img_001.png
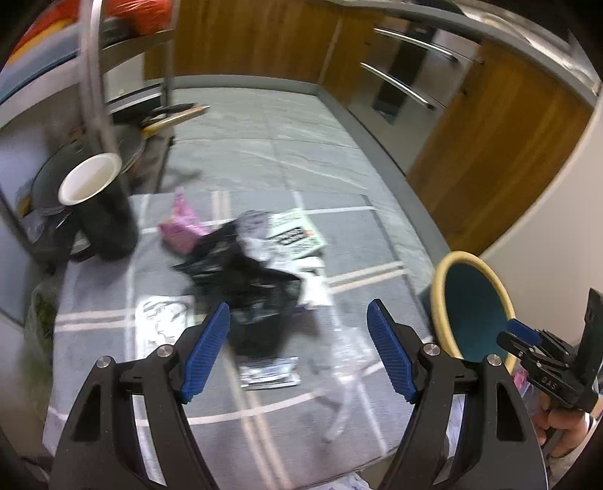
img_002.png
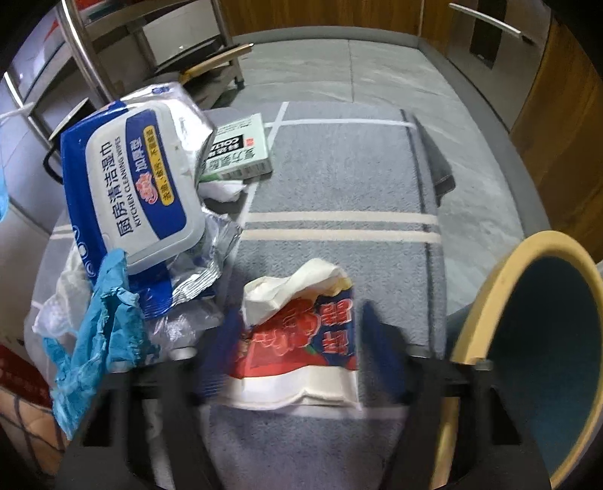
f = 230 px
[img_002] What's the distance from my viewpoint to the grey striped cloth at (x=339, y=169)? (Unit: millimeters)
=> 176 mm
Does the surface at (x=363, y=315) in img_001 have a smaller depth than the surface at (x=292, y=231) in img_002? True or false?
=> False
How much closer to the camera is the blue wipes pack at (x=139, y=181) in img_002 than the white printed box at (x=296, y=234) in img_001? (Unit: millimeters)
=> 208 mm
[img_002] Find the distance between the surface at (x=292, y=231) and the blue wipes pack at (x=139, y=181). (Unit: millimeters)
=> 103 mm
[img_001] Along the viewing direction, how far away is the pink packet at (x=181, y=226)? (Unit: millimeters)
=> 237 mm
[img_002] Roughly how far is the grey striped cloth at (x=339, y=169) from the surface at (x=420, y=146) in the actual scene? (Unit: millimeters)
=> 87 mm
